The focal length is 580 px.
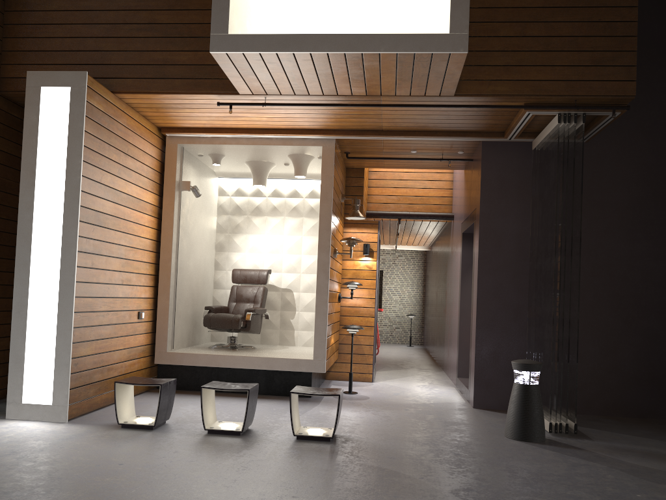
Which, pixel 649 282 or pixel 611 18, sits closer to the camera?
pixel 611 18

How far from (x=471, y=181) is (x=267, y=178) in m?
2.88

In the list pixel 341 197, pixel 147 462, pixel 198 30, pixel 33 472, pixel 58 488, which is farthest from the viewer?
pixel 341 197

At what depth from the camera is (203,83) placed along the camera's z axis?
18.0 ft

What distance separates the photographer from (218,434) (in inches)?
189

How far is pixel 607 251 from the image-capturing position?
6439 millimetres

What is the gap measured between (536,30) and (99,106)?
4.06 meters

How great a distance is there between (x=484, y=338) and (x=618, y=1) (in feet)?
11.6

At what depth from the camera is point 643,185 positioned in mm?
6426

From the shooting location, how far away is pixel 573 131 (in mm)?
5391

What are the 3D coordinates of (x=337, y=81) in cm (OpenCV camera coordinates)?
(4, -172, 502)

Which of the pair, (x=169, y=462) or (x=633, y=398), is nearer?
(x=169, y=462)

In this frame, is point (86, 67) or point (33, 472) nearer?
point (33, 472)

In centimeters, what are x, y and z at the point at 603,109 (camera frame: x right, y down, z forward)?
(249, -156, 531)

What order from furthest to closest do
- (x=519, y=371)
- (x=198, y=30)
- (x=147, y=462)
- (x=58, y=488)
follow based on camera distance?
(x=198, y=30), (x=519, y=371), (x=147, y=462), (x=58, y=488)

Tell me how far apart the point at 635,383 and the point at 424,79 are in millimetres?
4095

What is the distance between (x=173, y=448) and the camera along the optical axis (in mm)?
4302

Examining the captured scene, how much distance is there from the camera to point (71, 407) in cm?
506

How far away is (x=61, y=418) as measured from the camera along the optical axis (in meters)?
4.99

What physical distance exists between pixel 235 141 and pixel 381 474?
14.3 feet

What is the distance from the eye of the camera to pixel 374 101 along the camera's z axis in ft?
18.1

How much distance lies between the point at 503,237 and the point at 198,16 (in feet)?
13.0

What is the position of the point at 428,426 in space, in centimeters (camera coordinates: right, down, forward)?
(91, 140, 544)
